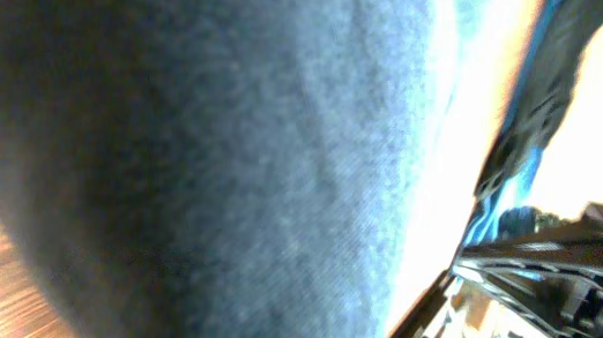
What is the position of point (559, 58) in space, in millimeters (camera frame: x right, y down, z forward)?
(332, -143, 487)

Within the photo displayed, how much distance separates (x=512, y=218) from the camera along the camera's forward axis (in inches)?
24.67

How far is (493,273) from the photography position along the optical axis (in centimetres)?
22.4

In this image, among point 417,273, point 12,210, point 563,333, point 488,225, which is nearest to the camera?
point 12,210

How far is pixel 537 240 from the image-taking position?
0.708 ft

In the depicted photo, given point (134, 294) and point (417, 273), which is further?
point (417, 273)

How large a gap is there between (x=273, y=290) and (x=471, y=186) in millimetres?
408

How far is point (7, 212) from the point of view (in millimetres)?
94

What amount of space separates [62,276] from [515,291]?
231 mm

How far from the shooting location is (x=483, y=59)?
1.088 ft

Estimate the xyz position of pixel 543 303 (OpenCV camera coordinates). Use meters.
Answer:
(0.141, 0.079, 0.216)

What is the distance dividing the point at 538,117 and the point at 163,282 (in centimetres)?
55.1

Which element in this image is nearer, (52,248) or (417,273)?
(52,248)

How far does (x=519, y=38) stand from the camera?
0.391 m

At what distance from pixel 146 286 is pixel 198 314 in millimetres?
20

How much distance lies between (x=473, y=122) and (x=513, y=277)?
0.198 m

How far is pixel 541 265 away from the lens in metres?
0.202

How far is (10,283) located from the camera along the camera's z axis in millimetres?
103

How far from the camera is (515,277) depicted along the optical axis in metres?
0.226

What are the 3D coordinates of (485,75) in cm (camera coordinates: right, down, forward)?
(17.3, -8.8, 35.6)

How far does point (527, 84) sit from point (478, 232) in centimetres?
22.6

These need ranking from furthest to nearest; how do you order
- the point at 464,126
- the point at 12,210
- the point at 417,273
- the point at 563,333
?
the point at 417,273, the point at 464,126, the point at 563,333, the point at 12,210
